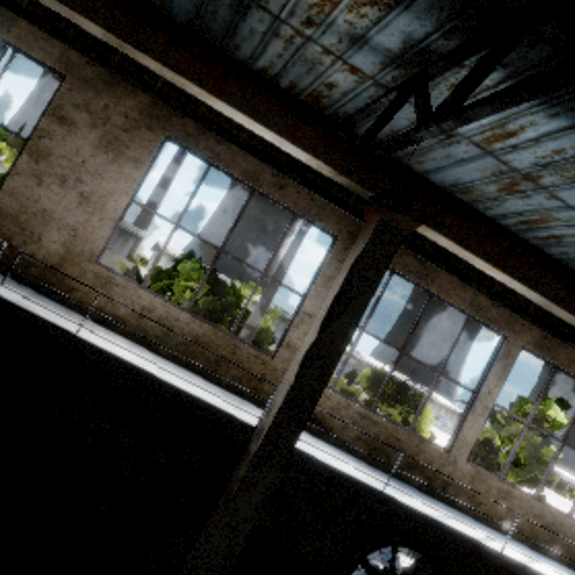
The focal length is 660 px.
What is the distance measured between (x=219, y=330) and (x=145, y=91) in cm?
451

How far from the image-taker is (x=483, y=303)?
13418 millimetres

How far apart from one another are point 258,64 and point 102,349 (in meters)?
5.90

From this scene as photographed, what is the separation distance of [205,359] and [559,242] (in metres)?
7.07

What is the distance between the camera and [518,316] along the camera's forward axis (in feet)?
44.7

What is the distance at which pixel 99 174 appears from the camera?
11.4 metres

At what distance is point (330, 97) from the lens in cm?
1158

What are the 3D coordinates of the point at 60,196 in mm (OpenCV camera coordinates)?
(-3980, -1625, 11255)

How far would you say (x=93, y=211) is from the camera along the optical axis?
11.4m

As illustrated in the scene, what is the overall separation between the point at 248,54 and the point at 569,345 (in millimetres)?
8657

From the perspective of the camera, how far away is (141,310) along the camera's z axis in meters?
11.7

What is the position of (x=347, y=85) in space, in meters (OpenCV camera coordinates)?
(0.96, -3.36, 10.80)

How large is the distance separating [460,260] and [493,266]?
3183 mm

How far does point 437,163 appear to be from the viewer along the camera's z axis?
39.6ft

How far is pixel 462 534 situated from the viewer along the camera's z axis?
422 inches

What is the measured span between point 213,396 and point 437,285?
5232 millimetres

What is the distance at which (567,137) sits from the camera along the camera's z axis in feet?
29.8

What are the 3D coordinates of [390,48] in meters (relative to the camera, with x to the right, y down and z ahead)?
(1.40, -3.33, 9.06)
